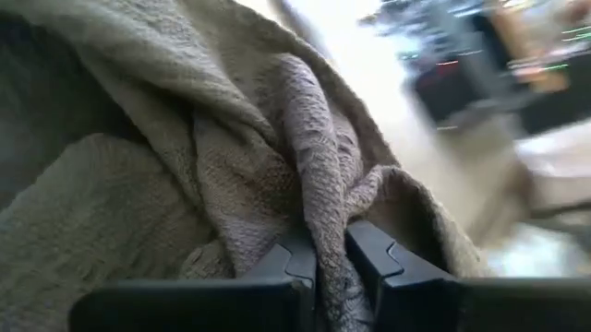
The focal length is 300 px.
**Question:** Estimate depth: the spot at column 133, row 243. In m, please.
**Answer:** 0.103 meters

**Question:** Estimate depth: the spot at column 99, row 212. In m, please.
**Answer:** 0.102 meters

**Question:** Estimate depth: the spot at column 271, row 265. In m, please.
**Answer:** 0.064 meters

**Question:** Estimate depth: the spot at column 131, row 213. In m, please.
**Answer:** 0.106 meters

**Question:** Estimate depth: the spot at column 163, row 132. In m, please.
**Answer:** 0.113 meters

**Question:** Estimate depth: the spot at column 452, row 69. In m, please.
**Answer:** 2.536 meters

